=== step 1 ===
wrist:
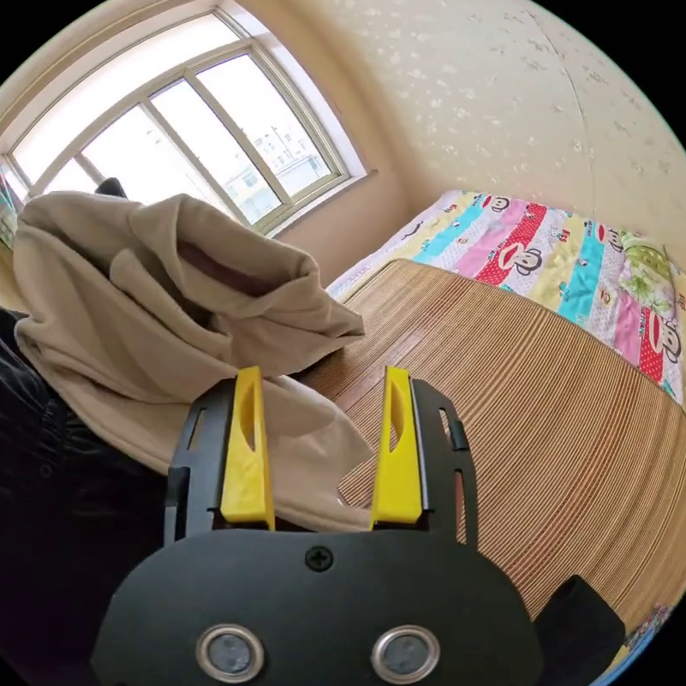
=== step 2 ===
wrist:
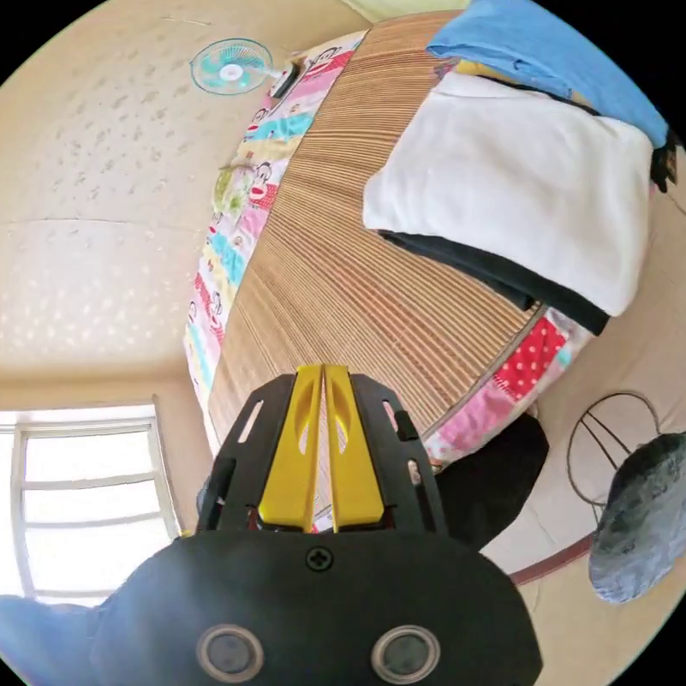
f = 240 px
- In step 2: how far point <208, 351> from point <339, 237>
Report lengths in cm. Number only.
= 104
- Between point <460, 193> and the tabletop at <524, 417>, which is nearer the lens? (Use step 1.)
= tabletop at <524, 417>
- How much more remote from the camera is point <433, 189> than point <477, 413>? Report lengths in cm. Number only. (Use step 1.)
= 103
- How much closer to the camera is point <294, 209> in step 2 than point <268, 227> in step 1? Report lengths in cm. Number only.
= 86
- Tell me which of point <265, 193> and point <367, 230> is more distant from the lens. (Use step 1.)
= point <367, 230>
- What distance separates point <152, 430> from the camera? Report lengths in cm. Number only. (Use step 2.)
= 152
